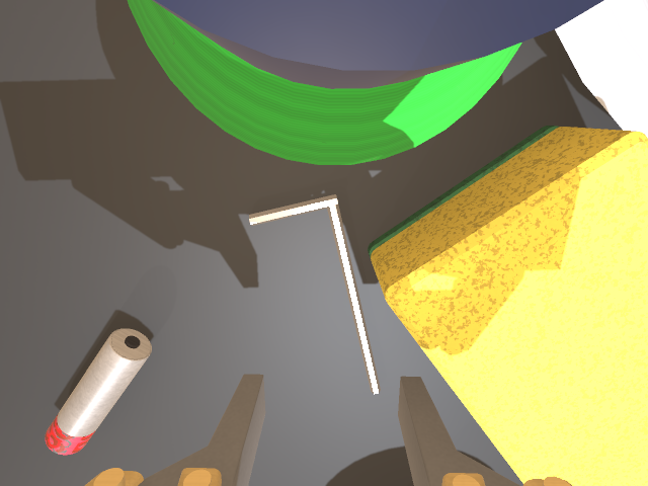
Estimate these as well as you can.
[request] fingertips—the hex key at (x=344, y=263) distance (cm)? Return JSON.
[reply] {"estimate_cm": 4.2}
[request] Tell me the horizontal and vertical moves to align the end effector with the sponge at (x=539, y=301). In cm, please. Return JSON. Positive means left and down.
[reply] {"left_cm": -5.1, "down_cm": -2.6}
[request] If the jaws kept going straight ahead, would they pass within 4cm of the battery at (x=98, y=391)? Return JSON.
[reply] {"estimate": false}
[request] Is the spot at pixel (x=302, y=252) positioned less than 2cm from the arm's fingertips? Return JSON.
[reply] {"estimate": false}
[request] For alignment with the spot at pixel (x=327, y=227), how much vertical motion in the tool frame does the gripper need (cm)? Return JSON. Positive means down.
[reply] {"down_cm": -3.6}
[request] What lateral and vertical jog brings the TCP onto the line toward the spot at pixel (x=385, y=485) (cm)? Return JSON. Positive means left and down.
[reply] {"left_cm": -2.3, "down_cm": 7.9}
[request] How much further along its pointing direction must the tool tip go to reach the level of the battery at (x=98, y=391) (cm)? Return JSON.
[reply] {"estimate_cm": 2.1}
